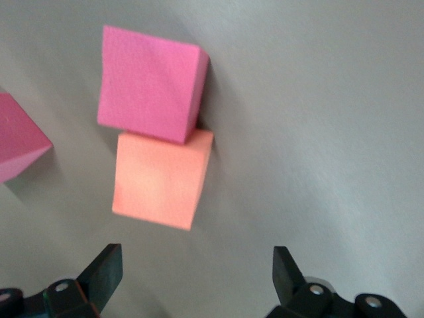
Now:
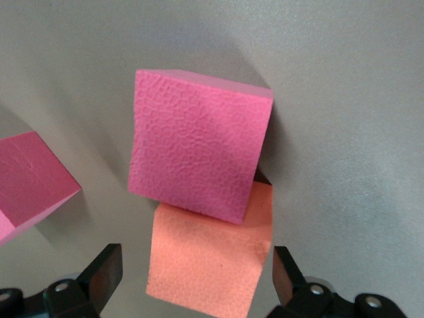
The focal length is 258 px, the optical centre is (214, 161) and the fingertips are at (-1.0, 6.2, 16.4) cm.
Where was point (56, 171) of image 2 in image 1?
[30, 128]
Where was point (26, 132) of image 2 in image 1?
[1, 93]
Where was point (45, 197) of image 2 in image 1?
[21, 146]
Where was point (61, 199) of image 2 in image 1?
[35, 151]
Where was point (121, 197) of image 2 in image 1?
[89, 151]
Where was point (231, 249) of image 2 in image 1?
[177, 164]
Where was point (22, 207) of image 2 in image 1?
[1, 150]
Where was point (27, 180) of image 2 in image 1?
[4, 131]
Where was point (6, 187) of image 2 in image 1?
out of view
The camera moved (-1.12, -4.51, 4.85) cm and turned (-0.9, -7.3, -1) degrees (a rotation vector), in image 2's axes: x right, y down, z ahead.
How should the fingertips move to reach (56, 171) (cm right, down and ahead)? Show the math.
Same point in image 1: (30, 128)
Lens distortion: small
Corrected for the turn = (30, 128) rotated by (0.9, 7.3, 1) degrees = (76, 124)
Shift in y = 124 - 171 = -47 px
Pixels from centre = 124 - 161 = -37 px
Depth = (focal length * move down - pixels from centre * move ahead) / shift = (258 * (-4.51) - (-37) * 4.85) / (-47) = (-1163.58 - (-179.45)) / (-47) = -984.13 / (-47) = 20.9 cm
Right of the camera = (x - centre x) * depth / focal length = (56 - 214) * 20.9 / 258 = -12.8 cm
Down from the camera = (y - centre y) * depth / focal length = (171 - 161) * 20.9 / 258 = 0.8 cm
From the fingertips = (right, down, depth) - fingertips = (-12.8, 0.8, 20.9) - (-1.0, 6.2, 16.4) = (-11.8, -5.4, 4.5) cm
Is that point where the fingertips would close? no
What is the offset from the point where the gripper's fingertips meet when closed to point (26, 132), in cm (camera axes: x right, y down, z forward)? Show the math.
Same point in image 1: (1, 93)
Lens distortion: small
Corrected for the turn = (1, 93) rotated by (0.9, 7.3, 1) degrees = (52, 92)
Shift in y = 92 - 132 = -40 px
Pixels from centre = 92 - 161 = -69 px
Depth = (focal length * move down - pixels from centre * move ahead) / shift = (258 * (-4.51) - (-69) * 4.85) / (-40) = (-1163.58 - (-334.65)) / (-40) = -828.93 / (-40) = 20.7 cm
Right of the camera: about -15.3 cm
Down from the camera: about -2.4 cm
From the fingertips = (right, down, depth) - fingertips = (-15.3, -2.4, 20.7) - (-1.0, 6.2, 16.4) = (-14.3, -8.6, 4.3) cm
Is that point where the fingertips would close? no
